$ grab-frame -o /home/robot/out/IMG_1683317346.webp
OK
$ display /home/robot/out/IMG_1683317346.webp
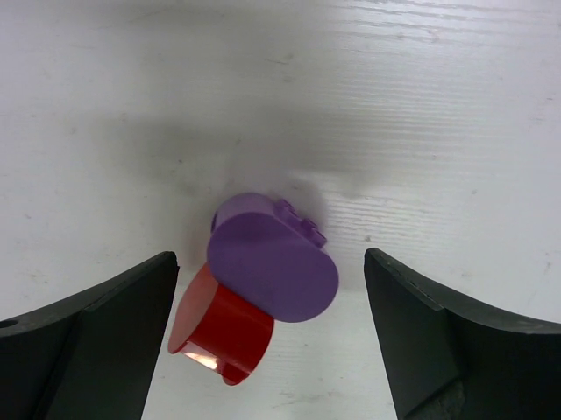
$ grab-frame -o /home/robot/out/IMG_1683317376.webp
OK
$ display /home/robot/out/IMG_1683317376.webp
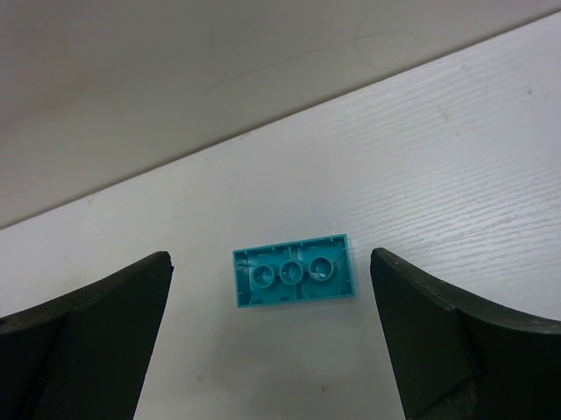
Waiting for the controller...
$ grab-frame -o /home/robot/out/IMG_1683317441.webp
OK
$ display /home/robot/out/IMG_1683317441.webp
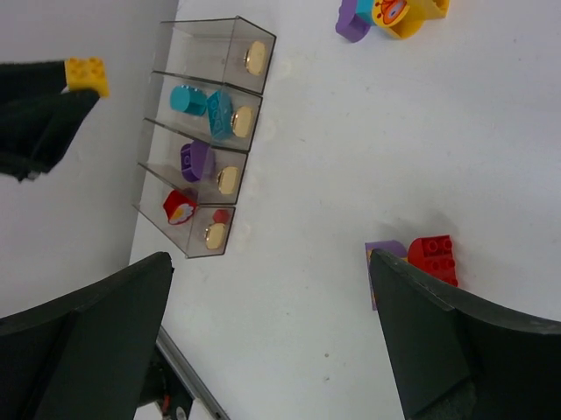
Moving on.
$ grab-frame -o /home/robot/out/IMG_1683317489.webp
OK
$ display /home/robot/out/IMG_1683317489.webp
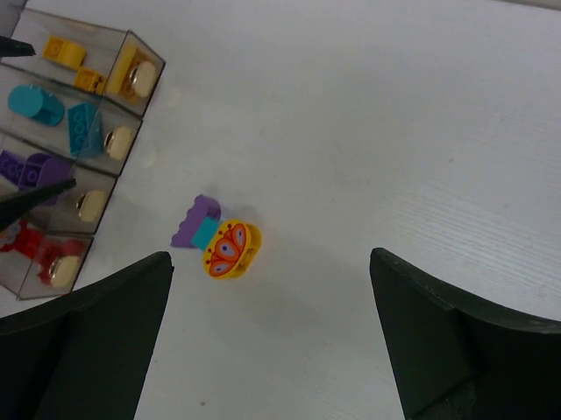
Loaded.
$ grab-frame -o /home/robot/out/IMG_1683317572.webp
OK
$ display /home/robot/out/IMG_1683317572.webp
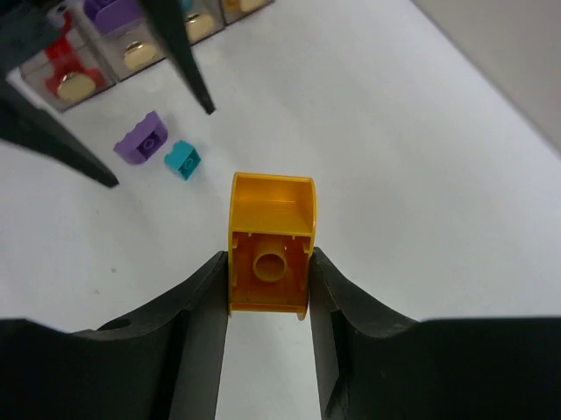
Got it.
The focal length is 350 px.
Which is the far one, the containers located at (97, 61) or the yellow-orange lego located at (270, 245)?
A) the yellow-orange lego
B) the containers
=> B
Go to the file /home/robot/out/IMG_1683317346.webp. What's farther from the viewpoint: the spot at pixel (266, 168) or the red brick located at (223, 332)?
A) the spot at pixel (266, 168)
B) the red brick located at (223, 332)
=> A
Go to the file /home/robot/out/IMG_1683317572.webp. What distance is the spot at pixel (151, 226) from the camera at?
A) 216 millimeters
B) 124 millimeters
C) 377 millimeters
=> C
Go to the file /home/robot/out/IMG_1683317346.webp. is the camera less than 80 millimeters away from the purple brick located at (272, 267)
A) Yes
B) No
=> B
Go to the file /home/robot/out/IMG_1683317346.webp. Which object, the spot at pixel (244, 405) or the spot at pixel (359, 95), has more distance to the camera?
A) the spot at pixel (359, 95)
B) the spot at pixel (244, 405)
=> B
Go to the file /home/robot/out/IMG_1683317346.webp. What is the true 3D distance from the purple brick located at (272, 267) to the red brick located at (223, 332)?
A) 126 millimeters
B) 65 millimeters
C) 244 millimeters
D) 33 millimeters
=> D
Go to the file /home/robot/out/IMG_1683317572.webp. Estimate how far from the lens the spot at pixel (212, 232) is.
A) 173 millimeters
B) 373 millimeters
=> B
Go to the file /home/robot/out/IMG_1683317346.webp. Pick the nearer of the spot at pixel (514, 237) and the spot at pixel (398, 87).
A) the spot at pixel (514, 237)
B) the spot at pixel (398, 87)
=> B
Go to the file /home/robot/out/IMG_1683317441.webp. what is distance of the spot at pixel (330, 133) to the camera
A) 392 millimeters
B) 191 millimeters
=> A
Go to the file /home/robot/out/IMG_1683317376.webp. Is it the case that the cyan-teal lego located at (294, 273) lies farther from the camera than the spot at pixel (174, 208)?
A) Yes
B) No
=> B
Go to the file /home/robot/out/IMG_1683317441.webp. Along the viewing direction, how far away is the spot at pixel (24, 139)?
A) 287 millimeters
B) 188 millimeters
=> A
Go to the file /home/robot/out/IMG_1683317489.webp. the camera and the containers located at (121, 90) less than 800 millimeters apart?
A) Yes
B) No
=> A
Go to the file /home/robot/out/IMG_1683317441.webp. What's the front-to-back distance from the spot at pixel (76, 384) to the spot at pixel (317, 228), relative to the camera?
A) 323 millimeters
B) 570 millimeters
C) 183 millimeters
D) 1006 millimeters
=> A
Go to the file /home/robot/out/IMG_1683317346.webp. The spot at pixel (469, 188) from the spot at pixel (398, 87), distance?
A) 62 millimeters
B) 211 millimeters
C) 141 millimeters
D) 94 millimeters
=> A
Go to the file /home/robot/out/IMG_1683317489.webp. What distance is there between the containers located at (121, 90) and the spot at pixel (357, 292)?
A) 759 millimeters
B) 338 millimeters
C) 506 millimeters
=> B
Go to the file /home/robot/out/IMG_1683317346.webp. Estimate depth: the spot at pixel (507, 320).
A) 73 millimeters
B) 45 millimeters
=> A
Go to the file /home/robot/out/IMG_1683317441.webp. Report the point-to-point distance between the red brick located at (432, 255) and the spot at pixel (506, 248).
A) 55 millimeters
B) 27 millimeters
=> A
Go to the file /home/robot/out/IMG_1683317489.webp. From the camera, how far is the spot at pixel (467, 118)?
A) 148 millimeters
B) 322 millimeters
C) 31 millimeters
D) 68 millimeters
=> B
